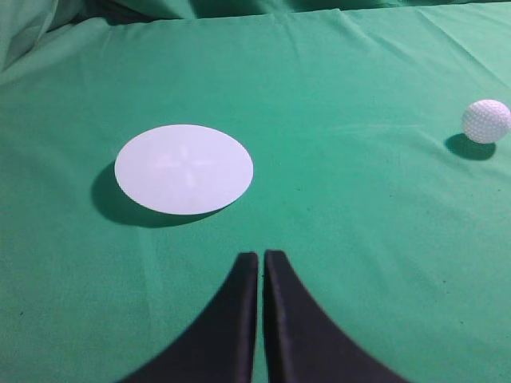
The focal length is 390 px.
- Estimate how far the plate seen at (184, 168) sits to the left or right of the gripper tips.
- Left by 67mm.
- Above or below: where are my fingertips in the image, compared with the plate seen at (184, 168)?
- Below.
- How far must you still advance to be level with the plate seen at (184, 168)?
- 226mm.
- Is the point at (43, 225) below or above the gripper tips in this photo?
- Above.
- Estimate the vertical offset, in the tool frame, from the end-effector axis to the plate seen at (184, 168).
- Down by 44mm.
